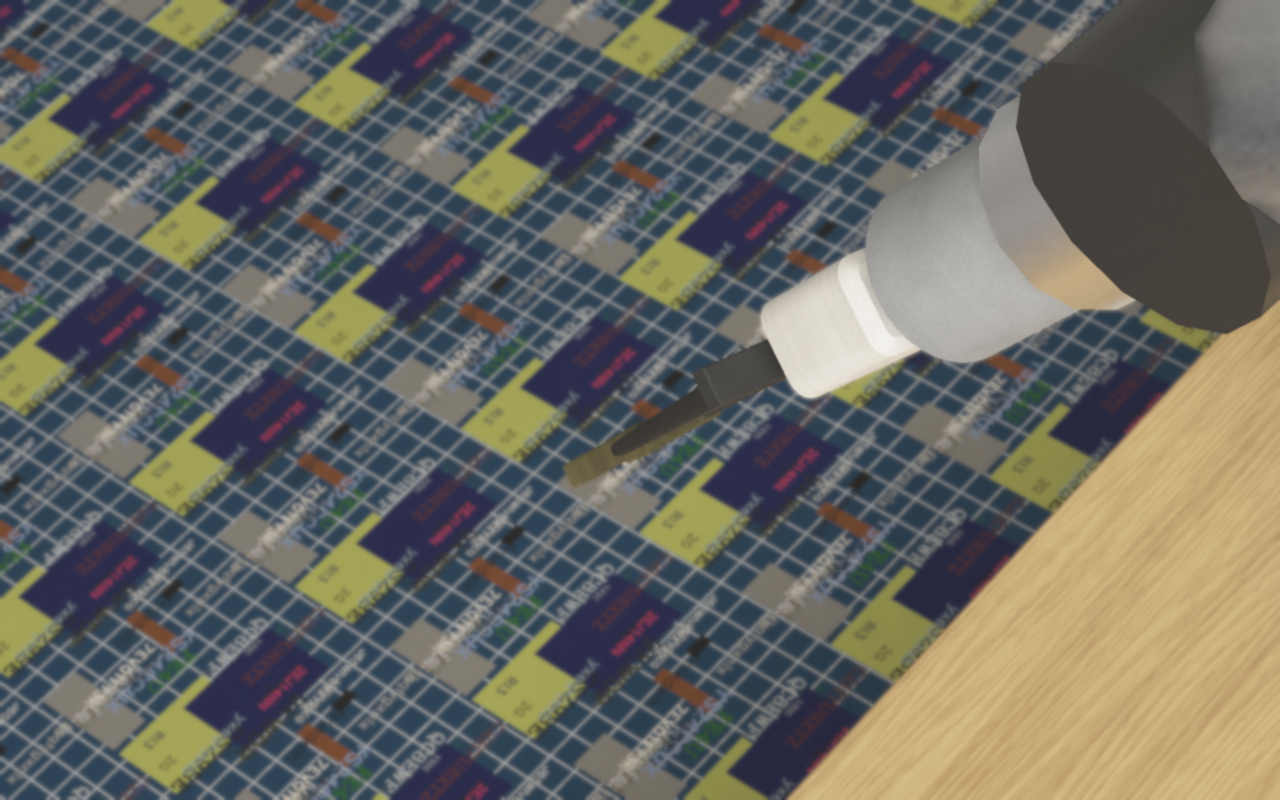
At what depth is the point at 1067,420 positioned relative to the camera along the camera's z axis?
2383 millimetres

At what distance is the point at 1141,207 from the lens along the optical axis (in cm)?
87.3

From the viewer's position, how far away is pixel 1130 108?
2.786ft

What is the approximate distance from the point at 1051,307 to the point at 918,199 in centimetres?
4.5

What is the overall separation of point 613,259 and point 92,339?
0.360m

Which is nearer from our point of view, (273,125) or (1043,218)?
(1043,218)

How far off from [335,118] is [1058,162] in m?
1.824

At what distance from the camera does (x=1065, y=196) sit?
89.5cm

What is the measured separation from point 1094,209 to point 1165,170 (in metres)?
0.037

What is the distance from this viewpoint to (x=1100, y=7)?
8.606ft

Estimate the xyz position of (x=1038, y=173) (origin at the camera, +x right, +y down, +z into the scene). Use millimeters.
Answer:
(94, -54, 898)

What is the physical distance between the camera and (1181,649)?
145.7 centimetres

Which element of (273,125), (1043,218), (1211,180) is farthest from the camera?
(273,125)

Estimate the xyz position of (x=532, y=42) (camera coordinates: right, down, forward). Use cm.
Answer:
(-7.7, -25.5, 269.7)

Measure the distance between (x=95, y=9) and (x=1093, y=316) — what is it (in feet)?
2.685

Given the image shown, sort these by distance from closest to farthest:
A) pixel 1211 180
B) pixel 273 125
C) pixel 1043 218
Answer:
pixel 1211 180
pixel 1043 218
pixel 273 125

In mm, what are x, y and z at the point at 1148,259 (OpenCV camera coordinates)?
(119, -33, 885)

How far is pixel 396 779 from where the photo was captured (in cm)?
228.6

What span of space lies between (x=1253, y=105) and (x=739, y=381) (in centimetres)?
22.9

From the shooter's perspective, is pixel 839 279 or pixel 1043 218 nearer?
pixel 1043 218

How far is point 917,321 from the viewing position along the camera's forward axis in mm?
964

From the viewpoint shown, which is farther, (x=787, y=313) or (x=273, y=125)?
(x=273, y=125)

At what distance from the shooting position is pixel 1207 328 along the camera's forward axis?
0.885 meters
